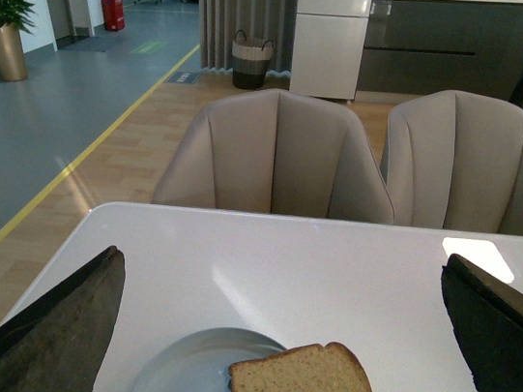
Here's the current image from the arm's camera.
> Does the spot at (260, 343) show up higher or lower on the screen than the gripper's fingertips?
In the picture, the spot at (260, 343) appears lower than the gripper's fingertips.
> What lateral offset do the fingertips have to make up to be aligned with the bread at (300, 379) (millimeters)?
47 millimeters to the right, approximately.
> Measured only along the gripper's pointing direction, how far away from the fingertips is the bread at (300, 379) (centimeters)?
Estimated 16.2 centimeters.
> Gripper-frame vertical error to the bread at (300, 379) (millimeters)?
Shift 304 millimeters down.
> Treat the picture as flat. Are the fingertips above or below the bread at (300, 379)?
The fingertips appear above the bread at (300, 379) in the picture.
